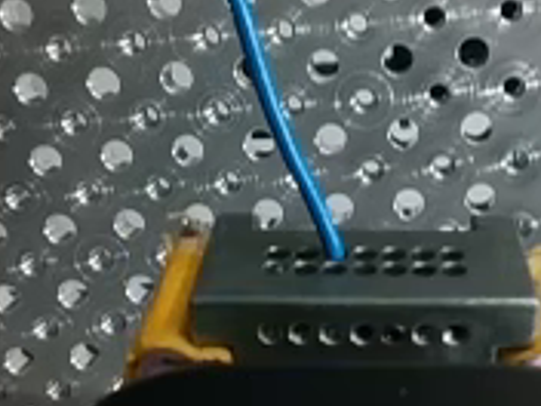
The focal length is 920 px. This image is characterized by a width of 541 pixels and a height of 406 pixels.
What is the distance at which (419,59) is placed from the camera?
242 millimetres

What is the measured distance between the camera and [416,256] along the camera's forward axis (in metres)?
0.129

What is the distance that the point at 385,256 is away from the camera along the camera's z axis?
0.129 metres

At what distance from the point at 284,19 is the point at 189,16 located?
0.025 m

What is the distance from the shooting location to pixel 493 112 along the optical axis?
0.243 m

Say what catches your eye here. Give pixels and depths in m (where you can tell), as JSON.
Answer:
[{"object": "black connector", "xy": [358, 284], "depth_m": 0.123}, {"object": "blue cable", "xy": [259, 69]}]

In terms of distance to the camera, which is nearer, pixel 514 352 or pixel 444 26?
pixel 514 352

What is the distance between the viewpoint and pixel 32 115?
26.0 centimetres

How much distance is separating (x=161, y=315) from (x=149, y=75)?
0.442ft

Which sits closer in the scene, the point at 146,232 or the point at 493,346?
the point at 493,346

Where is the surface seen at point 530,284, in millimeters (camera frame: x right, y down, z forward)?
(34, 11, 119)

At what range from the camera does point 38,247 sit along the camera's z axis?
272 mm

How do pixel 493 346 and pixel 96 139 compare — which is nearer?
pixel 493 346

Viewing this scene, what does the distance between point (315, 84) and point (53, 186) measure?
0.260ft

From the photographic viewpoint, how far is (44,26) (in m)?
0.253

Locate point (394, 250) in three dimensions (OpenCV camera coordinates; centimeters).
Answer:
(1.8, 0.7, 13.0)

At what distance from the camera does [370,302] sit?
0.119 meters

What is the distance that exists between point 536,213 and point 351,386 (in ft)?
0.577
